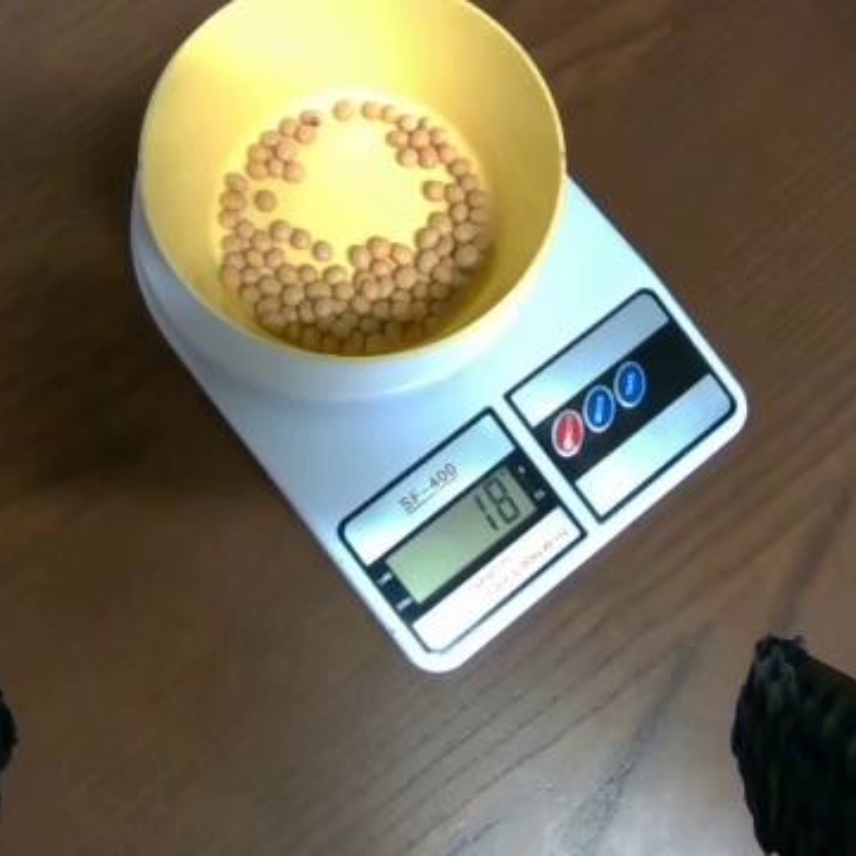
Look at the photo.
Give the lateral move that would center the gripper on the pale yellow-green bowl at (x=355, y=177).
Left: 0.6 cm
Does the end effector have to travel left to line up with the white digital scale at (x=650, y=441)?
No
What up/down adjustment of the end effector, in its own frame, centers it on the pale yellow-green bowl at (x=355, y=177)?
Up: 3.4 cm
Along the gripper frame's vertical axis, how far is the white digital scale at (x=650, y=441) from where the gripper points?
Down: 5.1 cm
